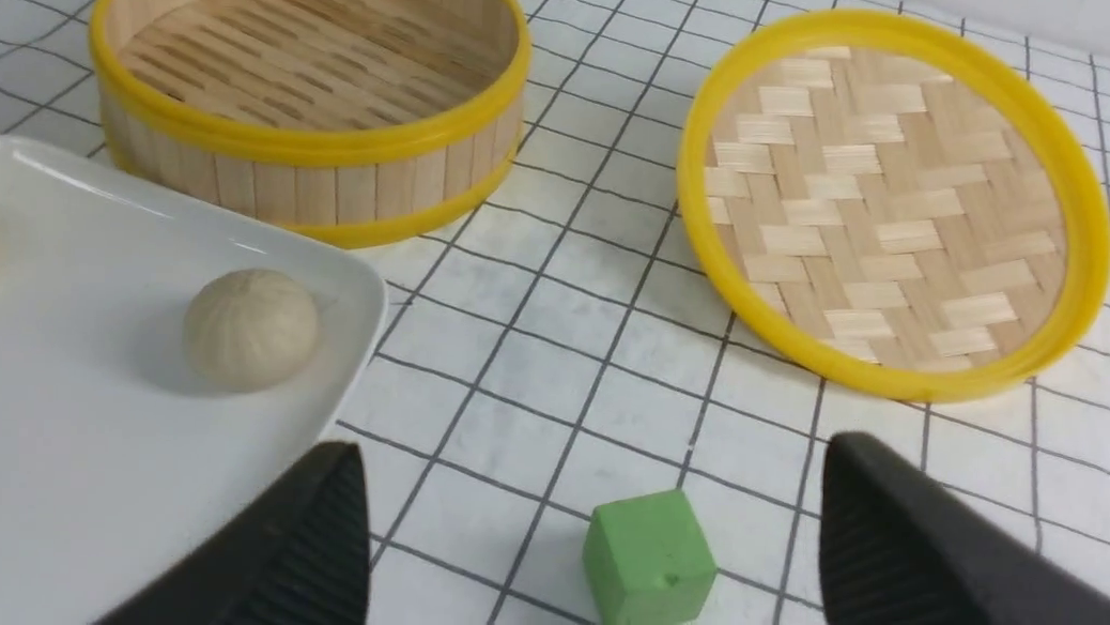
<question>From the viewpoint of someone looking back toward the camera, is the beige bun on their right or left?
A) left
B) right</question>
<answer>B</answer>
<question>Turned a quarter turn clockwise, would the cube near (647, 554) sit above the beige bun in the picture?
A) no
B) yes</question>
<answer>A</answer>
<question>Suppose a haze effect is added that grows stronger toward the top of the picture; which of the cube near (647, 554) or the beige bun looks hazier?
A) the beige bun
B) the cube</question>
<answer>A</answer>
